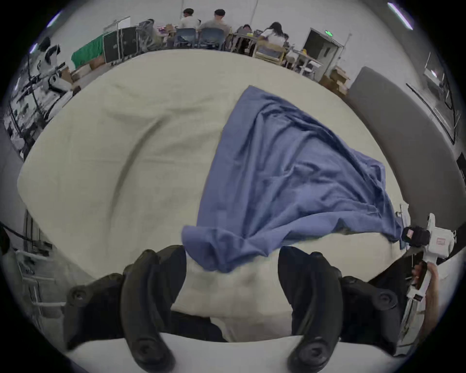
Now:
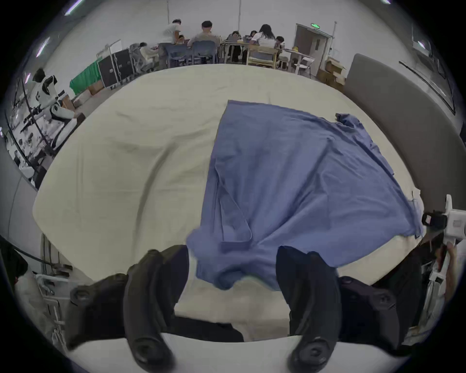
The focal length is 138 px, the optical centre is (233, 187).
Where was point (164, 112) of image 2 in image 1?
[162, 87]
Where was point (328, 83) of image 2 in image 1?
[331, 89]
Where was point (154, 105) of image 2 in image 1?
[153, 80]
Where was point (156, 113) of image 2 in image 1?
[154, 87]
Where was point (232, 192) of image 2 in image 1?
moved
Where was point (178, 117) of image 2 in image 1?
[176, 93]
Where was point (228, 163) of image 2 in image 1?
moved
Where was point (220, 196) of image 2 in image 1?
moved
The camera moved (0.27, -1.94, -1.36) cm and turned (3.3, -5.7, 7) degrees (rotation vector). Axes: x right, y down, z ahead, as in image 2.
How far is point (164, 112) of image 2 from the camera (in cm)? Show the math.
In image 1: (162, 87)
Lens distortion: too large to triangulate
Depth ≈ 35.5 cm
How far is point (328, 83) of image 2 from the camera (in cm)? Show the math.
In image 1: (331, 89)
Lens distortion: too large to triangulate
Depth ≈ 337.8 cm
